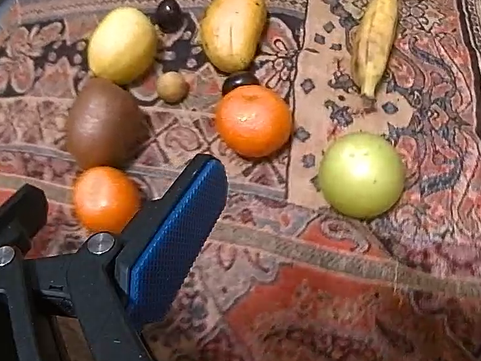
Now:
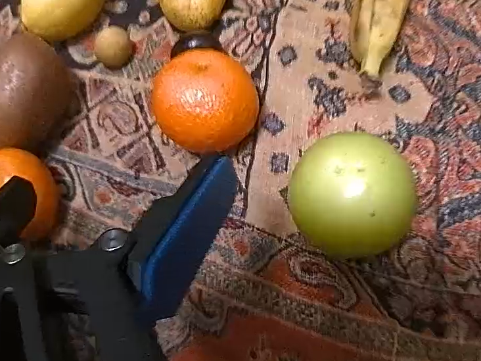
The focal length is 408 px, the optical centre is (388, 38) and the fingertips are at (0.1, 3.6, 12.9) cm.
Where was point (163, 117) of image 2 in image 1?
[227, 133]
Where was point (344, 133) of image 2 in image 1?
[353, 135]
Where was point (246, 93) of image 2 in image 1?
[284, 112]
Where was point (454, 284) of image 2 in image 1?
[435, 235]
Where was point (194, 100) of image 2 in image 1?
[250, 119]
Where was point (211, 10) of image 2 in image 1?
[248, 56]
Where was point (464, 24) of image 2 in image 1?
[435, 54]
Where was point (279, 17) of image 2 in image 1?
[299, 58]
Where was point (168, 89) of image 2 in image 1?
[230, 114]
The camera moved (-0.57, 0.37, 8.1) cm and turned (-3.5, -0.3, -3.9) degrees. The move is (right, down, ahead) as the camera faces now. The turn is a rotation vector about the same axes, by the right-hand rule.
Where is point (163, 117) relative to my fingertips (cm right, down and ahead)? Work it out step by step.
Same point in image 1: (227, 133)
Lens distortion: too large to triangulate
Estimated depth ≈ 14.7 cm
Right of the camera ≈ -9.3 cm
Down from the camera ≈ 3.2 cm
From the fingertips = (right, down, depth) - fingertips = (-9.3, 3.2, 14.7) - (0.1, 3.6, 12.9) = (-9.4, -0.4, 1.8) cm
Would closing now pinch that exact spot? no
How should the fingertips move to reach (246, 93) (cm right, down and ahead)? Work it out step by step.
Same point in image 1: (284, 112)
Lens distortion: small
Corrected for the turn = (284, 112) rotated by (3.5, 0.3, 3.9) degrees = (283, 79)
Shift in x = 283 - 246 = 37 px
Pixels from centre = 283 - 388 = -105 px
Depth = (focal length · move right - pixels from centre · move ahead) / shift = (408 · (-0.57) - (-105) · 8.1) / 37 = (-232.56 - (-850.5)) / 37 = 617.94 / 37 = 16.7 cm
Right of the camera ≈ -6.1 cm
Down from the camera ≈ 2.3 cm
From the fingertips = (right, down, depth) - fingertips = (-6.1, 2.3, 16.7) - (0.1, 3.6, 12.9) = (-6.2, -1.3, 3.8) cm
Would closing now pinch that exact spot? no
